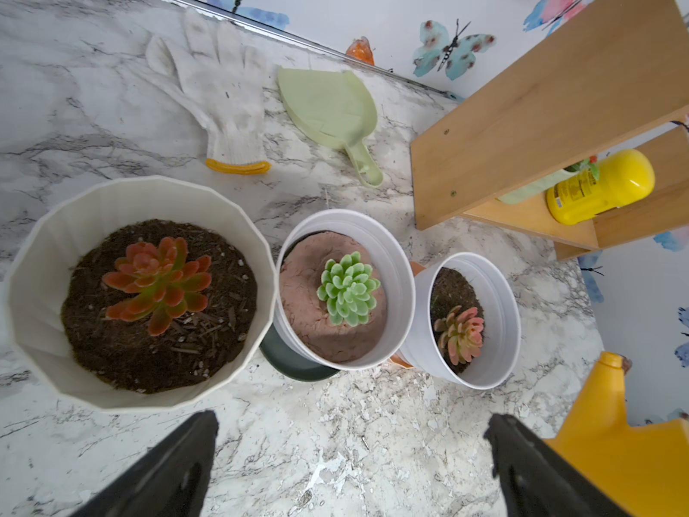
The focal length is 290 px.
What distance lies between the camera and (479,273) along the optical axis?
1.111ft

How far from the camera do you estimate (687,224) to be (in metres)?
0.44

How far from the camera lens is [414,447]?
356 mm

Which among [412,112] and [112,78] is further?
[412,112]

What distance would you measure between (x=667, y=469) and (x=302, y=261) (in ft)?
1.02

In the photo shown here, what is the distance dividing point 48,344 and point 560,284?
2.444ft

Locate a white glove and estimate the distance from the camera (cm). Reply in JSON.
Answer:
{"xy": [221, 94], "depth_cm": 36.3}

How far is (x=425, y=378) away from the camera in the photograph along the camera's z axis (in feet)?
1.28

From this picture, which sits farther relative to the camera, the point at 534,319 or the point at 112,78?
the point at 534,319

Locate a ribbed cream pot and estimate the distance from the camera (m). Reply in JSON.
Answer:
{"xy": [37, 287], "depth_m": 0.172}

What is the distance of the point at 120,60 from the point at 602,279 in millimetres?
943

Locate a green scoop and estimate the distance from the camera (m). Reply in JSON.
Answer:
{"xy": [327, 112], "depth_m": 0.433}

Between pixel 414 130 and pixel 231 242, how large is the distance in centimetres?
39.8

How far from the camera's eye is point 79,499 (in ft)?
0.75

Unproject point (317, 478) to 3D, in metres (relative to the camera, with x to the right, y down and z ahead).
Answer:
(-0.028, 0.216, 0.302)

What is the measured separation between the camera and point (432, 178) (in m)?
0.44

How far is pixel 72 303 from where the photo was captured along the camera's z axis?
0.20m

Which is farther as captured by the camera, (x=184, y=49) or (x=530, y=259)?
(x=530, y=259)

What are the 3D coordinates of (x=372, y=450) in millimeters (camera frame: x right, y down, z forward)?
(33, 209, 334)

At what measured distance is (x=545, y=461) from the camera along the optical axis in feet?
0.22
